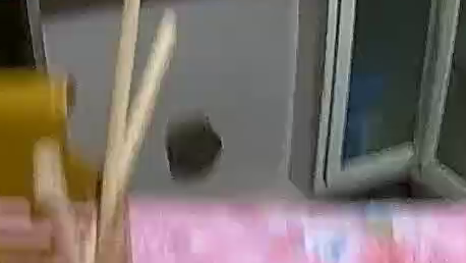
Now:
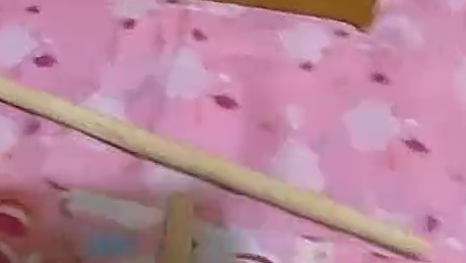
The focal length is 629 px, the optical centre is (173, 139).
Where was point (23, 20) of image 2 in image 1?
out of view
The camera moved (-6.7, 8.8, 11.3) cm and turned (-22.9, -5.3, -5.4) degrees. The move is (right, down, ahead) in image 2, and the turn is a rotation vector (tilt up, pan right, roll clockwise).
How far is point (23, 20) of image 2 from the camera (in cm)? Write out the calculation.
Same point in image 1: out of view, so can't triangulate
Estimated depth ≈ 18.2 cm
